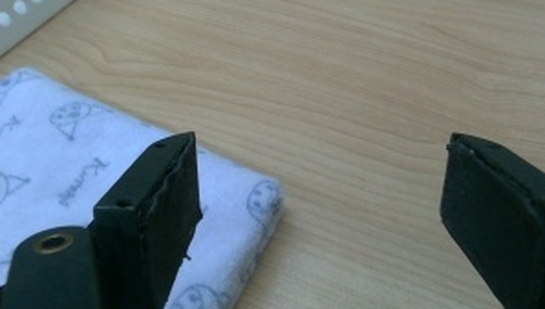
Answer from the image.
camera depth of the point at (527, 110) - 205 mm
the towel at (19, 180) observed depth - 187 mm
how much farther the point at (297, 139) is than the point at (300, 260) - 39 mm
nearer item, the point at (297, 218) vs the point at (116, 105) - the point at (297, 218)
the point at (214, 159) distance to camera - 184 mm
the point at (401, 30) camera distance - 256 mm
the towel at (19, 180) to the point at (300, 260) dist - 134 mm
